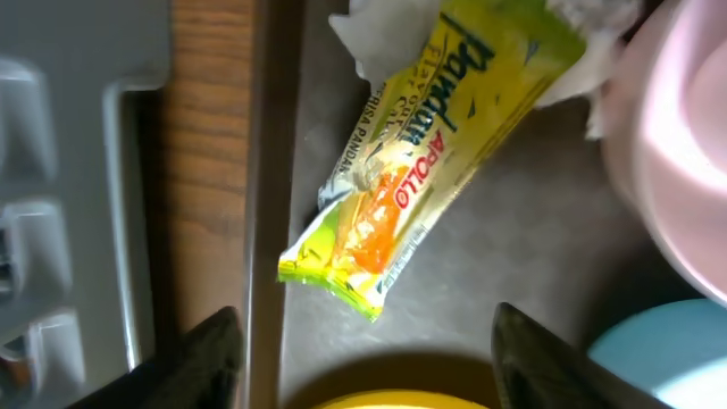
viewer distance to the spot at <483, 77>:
109 millimetres.
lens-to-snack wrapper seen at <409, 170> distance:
124 millimetres.
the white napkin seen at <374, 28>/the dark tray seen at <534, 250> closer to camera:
The white napkin.
